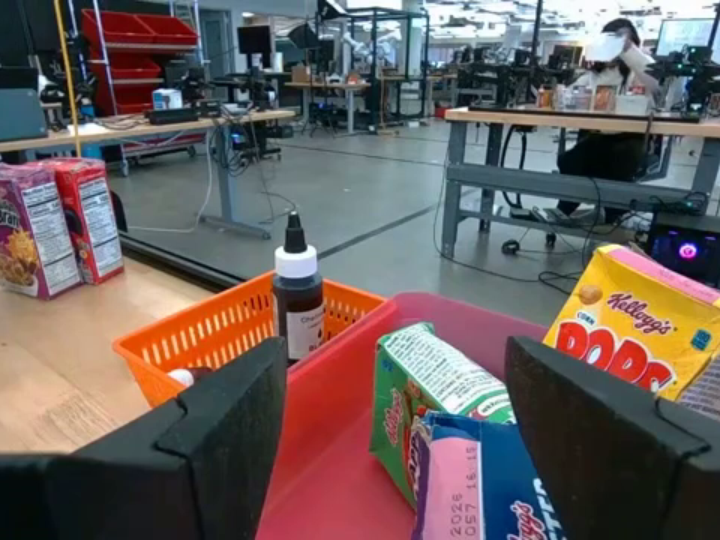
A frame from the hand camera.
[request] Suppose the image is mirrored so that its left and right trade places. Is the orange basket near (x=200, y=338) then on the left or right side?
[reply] right
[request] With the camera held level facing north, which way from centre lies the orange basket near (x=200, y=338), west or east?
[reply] west
